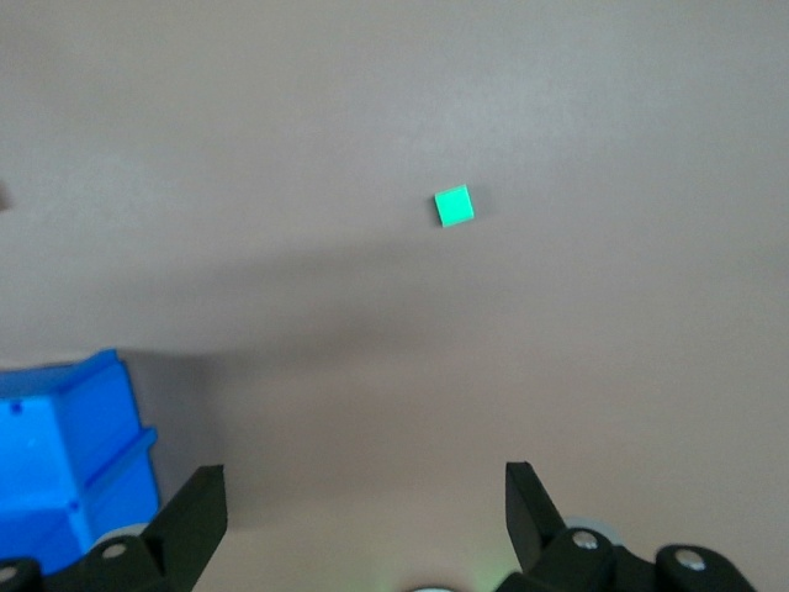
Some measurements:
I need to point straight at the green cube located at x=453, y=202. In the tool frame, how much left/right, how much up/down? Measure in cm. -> You'd move 7.5 cm right and 12.1 cm up.
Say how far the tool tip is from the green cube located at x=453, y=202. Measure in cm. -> It's 40.3 cm.
